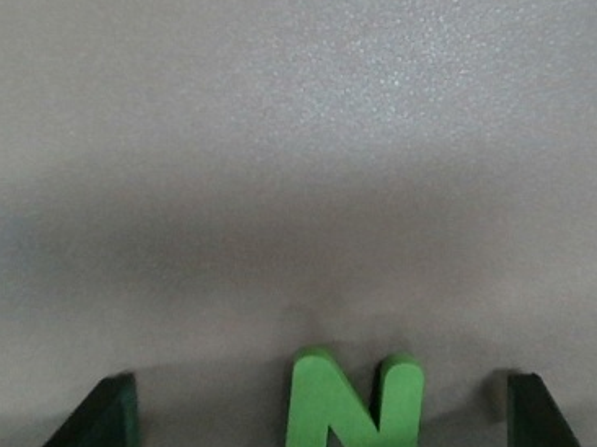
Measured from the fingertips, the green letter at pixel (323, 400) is 0.021 m away.
